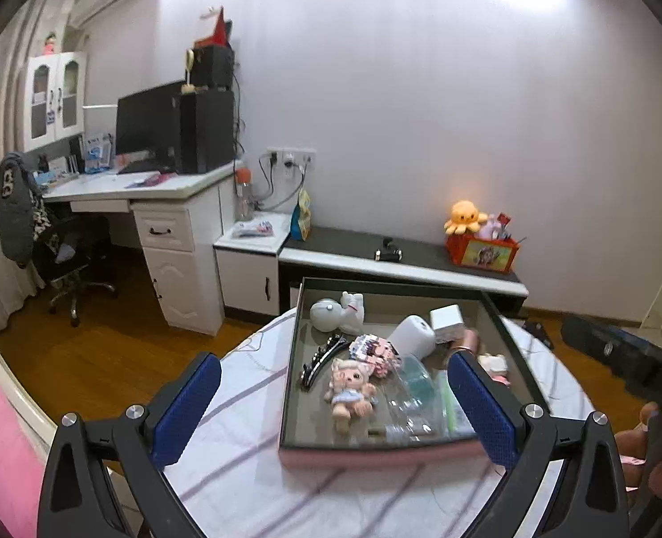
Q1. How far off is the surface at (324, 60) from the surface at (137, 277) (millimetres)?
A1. about 1711 millimetres

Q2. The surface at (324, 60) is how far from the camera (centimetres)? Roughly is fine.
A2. about 99 centimetres

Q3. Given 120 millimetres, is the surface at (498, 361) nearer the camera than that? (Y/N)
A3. N

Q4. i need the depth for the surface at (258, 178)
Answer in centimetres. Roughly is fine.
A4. about 132 centimetres

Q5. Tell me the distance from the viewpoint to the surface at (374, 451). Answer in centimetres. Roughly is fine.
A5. about 18 centimetres

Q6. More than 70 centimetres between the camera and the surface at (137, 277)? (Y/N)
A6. Y

